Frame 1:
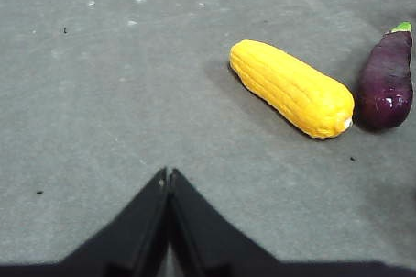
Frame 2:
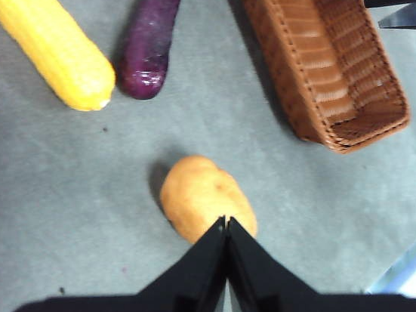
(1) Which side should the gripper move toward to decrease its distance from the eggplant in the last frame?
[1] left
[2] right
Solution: 1
